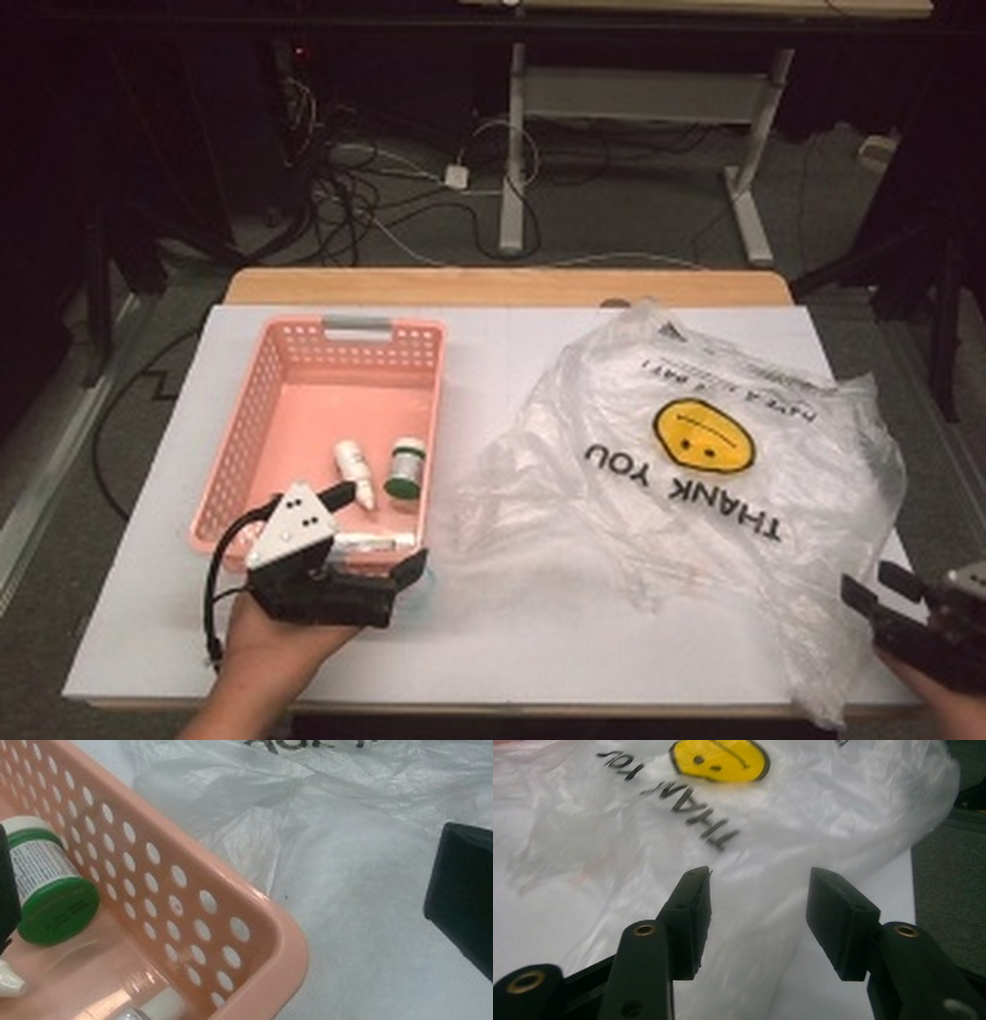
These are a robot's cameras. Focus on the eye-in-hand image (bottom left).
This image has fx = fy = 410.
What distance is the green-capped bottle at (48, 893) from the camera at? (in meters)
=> 0.171 m, roughly.
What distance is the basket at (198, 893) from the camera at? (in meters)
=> 0.144 m, roughly.
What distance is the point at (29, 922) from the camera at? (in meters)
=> 0.173 m, roughly.
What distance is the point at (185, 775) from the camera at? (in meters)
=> 0.304 m, roughly.
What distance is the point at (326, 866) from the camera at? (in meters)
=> 0.263 m, roughly.
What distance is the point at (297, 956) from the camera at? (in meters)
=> 0.116 m, roughly.
